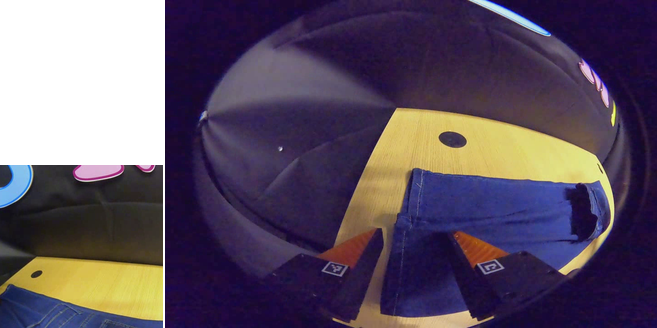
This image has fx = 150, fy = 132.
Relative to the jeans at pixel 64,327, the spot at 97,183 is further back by 6cm.
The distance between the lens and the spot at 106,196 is 34cm.
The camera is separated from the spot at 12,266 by 73cm.
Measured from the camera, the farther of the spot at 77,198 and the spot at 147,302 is the spot at 77,198.
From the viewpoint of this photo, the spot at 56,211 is 43cm away.
